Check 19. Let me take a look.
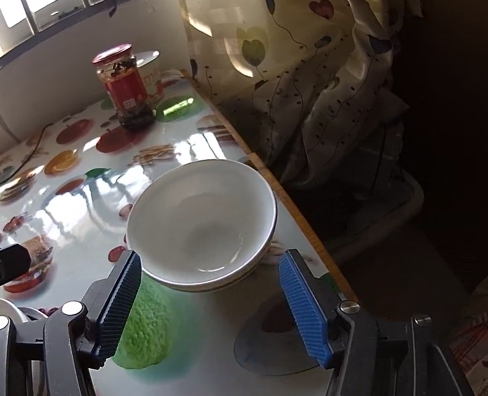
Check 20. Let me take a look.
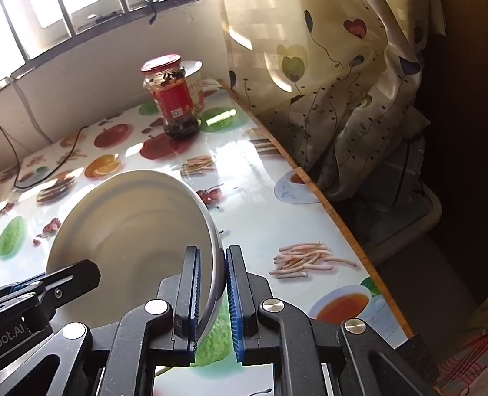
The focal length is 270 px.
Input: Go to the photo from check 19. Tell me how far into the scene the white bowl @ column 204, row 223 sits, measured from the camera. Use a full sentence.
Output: Judging by eye, the white bowl @ column 204, row 223 is 228 millimeters from the camera.
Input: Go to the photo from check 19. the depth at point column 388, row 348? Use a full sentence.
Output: Seen from the camera, point column 388, row 348 lies at a depth of 66 millimeters.
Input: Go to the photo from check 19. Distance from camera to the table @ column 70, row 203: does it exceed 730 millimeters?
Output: No
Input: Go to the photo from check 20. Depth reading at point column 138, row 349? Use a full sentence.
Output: Point column 138, row 349 sits 58 millimeters from the camera.
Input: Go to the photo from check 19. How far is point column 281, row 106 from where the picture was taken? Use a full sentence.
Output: The distance between the lens and point column 281, row 106 is 465 millimeters.
